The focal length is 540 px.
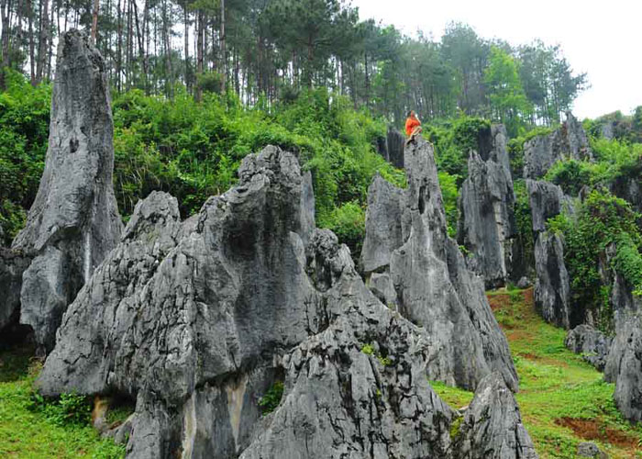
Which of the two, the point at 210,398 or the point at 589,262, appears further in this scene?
the point at 589,262

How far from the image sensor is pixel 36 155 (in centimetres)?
1873

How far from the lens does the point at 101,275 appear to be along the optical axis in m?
10.3

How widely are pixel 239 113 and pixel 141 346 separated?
22.2 meters

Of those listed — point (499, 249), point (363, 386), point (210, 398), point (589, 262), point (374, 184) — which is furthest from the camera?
point (499, 249)

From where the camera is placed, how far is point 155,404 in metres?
7.43

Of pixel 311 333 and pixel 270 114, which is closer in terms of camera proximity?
pixel 311 333

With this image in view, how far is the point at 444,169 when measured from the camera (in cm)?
4612

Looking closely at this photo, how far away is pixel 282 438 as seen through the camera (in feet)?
20.1

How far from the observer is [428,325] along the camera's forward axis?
14.1 meters

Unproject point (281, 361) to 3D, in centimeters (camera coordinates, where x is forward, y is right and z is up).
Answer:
(850, -62, -206)

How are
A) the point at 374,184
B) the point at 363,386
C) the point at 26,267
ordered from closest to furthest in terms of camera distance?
the point at 363,386 → the point at 26,267 → the point at 374,184

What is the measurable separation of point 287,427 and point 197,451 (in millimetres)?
2004

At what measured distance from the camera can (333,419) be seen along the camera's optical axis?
621 centimetres

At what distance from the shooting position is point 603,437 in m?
11.3

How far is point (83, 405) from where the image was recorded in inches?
376

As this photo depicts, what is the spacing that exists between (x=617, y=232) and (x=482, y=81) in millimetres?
45062

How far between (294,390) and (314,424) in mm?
441

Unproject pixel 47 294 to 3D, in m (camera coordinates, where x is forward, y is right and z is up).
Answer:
(12.01, -6.05, -1.43)

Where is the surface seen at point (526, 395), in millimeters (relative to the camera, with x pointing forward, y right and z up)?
(14602, 5535, -4450)

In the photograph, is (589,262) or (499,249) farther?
(499,249)

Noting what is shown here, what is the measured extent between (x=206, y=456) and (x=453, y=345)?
7859 millimetres

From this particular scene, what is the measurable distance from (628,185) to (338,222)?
20.4 m
